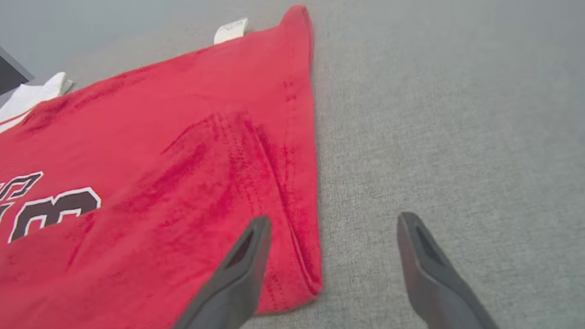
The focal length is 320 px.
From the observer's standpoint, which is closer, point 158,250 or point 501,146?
point 501,146

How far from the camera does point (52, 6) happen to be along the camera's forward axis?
0.77 meters

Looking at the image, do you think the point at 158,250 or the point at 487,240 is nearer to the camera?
the point at 487,240

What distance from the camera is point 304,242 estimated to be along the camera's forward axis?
0.14 metres

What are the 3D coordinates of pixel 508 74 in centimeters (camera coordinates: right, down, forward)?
(11.5, -4.9, 16.3)

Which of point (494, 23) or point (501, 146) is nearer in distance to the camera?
point (501, 146)

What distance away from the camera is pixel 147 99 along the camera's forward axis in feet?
0.89

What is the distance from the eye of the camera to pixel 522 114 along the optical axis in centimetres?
14.5

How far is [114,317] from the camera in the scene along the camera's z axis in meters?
0.16

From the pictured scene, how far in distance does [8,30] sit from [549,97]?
3.484 feet

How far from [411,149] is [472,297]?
0.10 m

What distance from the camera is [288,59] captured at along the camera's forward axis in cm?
23.2

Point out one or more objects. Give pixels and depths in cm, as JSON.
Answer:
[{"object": "garment", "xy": [143, 196], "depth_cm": 18.9}]

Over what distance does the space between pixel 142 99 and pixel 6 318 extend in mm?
170

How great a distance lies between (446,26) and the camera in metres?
0.20

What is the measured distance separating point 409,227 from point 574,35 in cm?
16.7

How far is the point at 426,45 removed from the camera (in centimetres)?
19.8

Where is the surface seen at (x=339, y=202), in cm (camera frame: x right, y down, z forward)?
(2.2, 1.8, 15.1)
